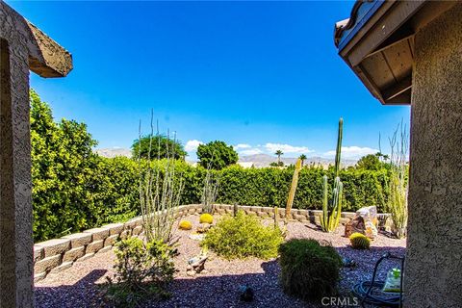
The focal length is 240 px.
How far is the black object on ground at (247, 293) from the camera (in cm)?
278.6
